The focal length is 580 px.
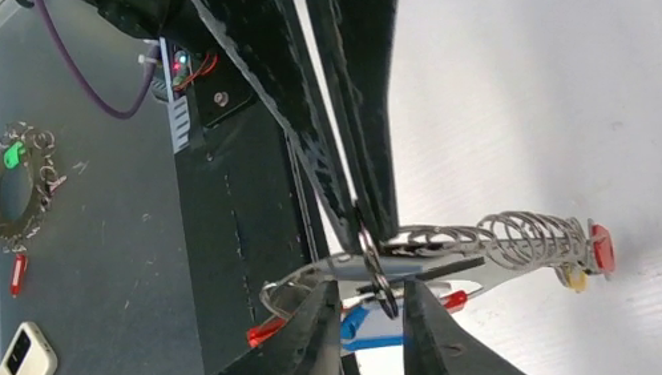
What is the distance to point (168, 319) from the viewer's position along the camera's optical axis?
0.551m

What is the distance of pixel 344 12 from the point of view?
0.360 feet

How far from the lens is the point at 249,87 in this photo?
0.541 meters

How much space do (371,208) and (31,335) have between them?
2.114 ft

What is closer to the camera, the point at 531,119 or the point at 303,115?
the point at 303,115

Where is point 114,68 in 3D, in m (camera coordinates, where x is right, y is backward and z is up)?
(-0.244, -0.683, 0.134)

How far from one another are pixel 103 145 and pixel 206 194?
0.186m

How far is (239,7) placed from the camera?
0.106 meters

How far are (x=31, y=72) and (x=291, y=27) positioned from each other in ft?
2.611

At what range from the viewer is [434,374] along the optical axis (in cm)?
8.4

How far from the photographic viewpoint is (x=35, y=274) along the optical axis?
2.286 ft

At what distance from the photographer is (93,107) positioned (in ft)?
2.274

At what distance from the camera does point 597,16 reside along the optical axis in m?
0.373

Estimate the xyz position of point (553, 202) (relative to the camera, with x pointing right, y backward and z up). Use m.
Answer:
(0.146, -0.365, -0.010)

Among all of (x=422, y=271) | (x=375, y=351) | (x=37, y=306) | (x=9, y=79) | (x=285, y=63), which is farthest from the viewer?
(x=9, y=79)

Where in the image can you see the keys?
[354,323]

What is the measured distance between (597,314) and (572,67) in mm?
163

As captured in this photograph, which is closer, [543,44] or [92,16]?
[543,44]
